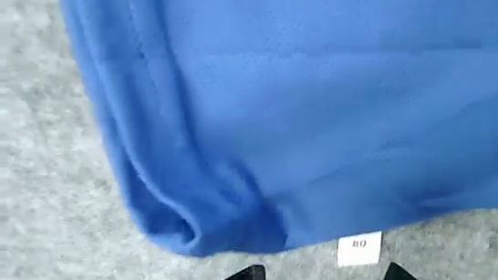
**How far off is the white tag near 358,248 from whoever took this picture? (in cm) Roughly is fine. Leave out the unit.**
15

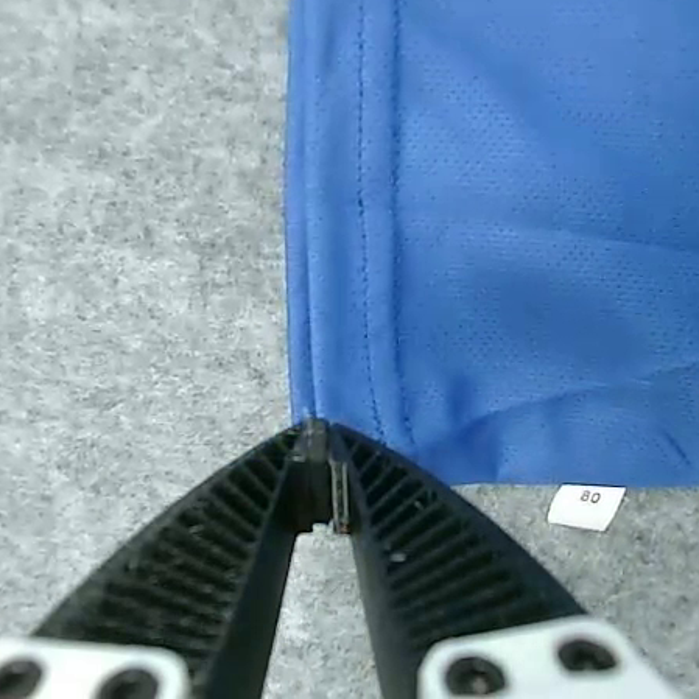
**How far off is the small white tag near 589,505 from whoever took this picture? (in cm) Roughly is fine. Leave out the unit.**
16

